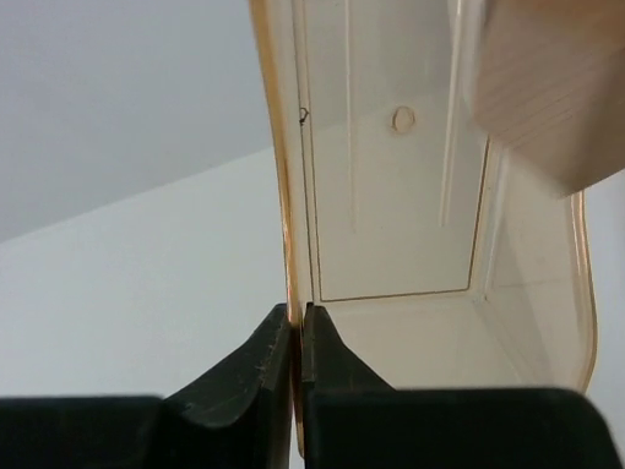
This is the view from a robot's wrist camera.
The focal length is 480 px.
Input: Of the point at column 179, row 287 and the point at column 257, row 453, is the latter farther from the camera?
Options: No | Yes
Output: No
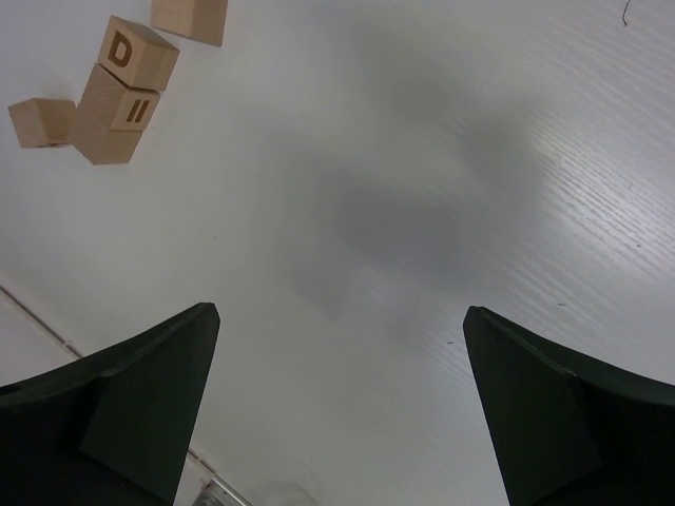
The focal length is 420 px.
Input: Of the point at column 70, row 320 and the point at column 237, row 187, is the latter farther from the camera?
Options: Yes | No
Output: No
